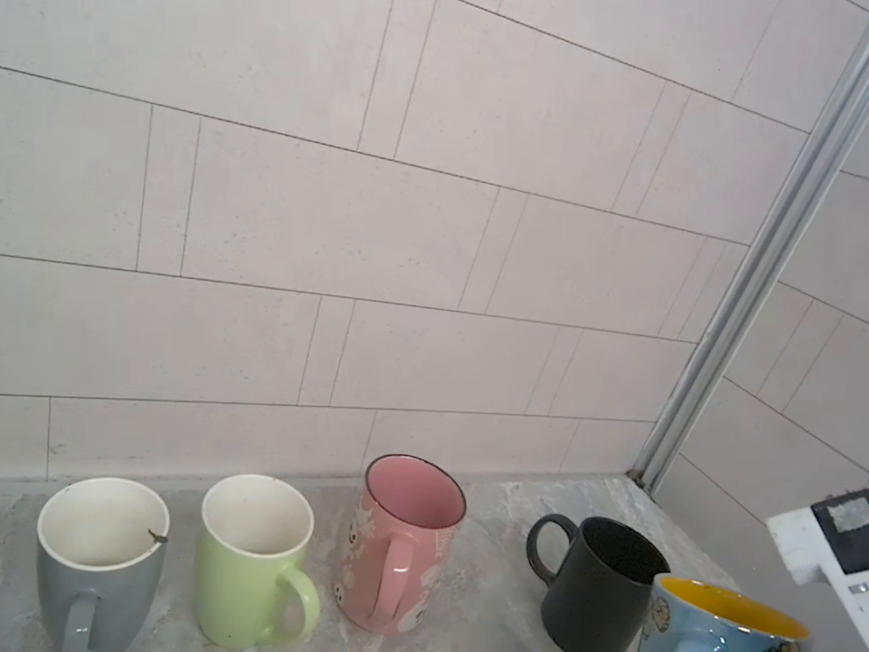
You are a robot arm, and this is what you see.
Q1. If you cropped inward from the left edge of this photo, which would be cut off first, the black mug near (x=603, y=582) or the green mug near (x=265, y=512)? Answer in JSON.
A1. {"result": "the green mug"}

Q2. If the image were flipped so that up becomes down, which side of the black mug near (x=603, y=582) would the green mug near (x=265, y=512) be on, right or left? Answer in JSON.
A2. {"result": "left"}

